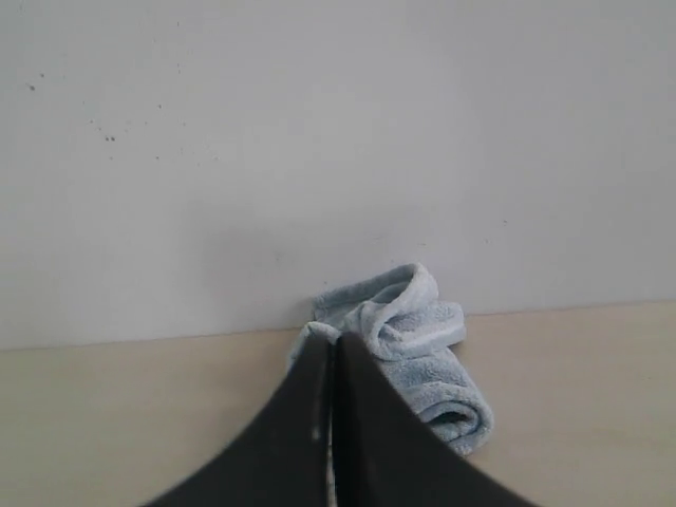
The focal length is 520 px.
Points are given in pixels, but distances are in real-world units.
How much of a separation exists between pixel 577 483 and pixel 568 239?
330 mm

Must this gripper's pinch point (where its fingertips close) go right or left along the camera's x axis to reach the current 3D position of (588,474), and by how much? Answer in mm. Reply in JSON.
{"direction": "right", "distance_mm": 182}

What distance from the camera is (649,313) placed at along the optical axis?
1.914 feet

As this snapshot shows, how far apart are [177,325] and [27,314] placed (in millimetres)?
253

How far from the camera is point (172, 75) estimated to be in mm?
650

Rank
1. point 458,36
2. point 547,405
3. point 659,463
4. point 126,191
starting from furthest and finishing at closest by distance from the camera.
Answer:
point 126,191 > point 458,36 > point 547,405 > point 659,463

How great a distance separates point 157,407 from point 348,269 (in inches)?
11.37

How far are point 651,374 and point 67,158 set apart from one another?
73.3cm

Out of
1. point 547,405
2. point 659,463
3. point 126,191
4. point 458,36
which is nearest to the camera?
point 659,463

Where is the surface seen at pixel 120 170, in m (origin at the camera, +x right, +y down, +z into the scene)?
(-0.291, -0.082, 0.709)

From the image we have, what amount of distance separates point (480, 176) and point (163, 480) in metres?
0.470

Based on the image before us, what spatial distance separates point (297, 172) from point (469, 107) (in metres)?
0.224

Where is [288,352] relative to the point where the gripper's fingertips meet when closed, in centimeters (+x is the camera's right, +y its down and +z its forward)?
(-6.1, 12.8, 56.6)

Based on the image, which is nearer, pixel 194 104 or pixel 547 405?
pixel 547 405

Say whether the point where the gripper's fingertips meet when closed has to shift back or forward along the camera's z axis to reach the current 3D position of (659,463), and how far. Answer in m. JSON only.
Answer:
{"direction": "forward", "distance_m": 0.253}

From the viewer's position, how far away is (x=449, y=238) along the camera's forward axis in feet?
2.176

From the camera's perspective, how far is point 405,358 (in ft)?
1.761

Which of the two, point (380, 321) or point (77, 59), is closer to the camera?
point (380, 321)

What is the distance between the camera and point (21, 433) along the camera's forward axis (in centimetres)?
63.8

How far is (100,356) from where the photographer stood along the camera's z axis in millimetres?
821

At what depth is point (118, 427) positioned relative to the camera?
23.60 inches

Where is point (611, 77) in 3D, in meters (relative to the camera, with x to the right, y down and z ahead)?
(0.299, -0.167, 0.572)

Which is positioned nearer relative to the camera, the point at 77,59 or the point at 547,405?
the point at 547,405

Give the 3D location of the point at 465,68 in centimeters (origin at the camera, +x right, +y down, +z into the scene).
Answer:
(14.6, -18.4, 58.9)

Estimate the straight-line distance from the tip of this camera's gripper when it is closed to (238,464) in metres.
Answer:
0.054

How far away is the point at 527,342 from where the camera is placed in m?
0.577

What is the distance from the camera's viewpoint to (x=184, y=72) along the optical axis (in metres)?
0.646
